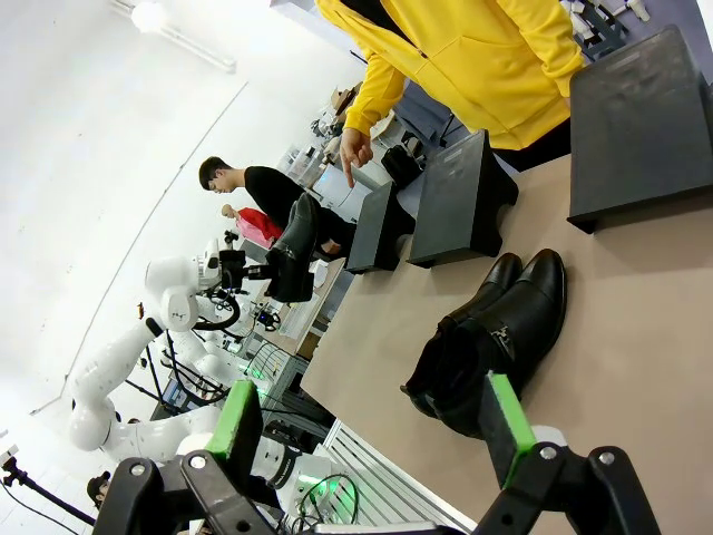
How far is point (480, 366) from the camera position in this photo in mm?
445

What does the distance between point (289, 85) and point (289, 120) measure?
1.670 feet

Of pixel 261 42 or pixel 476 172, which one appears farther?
pixel 261 42

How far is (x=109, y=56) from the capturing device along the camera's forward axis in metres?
3.92

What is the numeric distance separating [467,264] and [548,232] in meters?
0.20

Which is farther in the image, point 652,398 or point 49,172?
point 49,172

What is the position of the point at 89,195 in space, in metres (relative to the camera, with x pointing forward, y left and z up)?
(3.983, 3.159, 0.939)

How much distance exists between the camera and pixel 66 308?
3878 millimetres

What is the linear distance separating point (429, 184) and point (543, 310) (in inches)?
18.50

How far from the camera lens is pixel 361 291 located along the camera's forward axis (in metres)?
1.19

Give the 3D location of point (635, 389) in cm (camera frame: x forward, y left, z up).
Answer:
(32.8, -28.0, -11.5)

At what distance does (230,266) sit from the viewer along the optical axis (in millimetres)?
903

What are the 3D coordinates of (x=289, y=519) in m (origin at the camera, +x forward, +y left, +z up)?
(0.989, 0.193, -0.692)

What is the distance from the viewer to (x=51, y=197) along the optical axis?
12.280ft

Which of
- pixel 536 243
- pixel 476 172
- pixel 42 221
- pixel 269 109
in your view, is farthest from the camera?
pixel 269 109

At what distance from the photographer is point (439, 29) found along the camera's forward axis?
2.211 ft

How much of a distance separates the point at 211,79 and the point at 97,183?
1.95 meters

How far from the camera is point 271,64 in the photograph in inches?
177.30

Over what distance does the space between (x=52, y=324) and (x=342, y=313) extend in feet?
14.41

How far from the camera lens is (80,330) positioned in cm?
396.7

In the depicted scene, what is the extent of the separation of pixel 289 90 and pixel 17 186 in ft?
12.12

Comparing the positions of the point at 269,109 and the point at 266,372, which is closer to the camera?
the point at 266,372

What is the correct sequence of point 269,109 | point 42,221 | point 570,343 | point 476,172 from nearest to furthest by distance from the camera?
point 570,343 → point 476,172 → point 42,221 → point 269,109
